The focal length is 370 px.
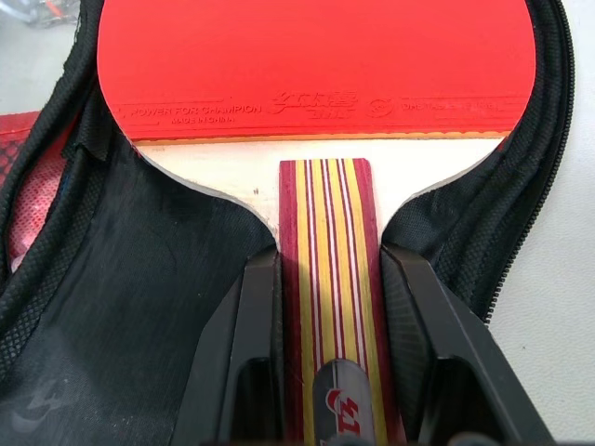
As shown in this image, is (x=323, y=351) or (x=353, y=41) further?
(x=353, y=41)

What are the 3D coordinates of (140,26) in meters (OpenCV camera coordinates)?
(-0.050, -0.064, 0.118)

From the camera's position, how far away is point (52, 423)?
0.093 m

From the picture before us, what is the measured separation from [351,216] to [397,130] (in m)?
0.035

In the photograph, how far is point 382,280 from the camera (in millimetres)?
87

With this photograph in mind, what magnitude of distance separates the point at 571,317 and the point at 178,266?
0.116 meters

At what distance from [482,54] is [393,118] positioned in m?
0.039

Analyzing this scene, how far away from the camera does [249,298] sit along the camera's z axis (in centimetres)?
6.9

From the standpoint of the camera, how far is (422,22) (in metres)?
0.118

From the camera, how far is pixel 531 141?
0.129m

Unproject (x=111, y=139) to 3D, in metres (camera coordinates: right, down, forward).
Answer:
(-0.065, -0.030, 0.129)

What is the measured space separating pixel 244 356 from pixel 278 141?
0.066 m

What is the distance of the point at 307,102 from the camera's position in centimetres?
11.1

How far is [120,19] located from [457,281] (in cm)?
13.5

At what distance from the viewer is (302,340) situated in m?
0.078

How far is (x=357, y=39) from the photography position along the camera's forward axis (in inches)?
4.58

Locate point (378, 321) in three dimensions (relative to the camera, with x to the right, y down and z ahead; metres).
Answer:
(0.019, 0.022, 0.081)

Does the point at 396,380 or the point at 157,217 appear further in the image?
the point at 157,217

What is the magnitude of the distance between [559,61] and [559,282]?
89 mm

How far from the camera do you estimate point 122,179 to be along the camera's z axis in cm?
12.4

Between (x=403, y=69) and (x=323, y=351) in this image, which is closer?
(x=323, y=351)
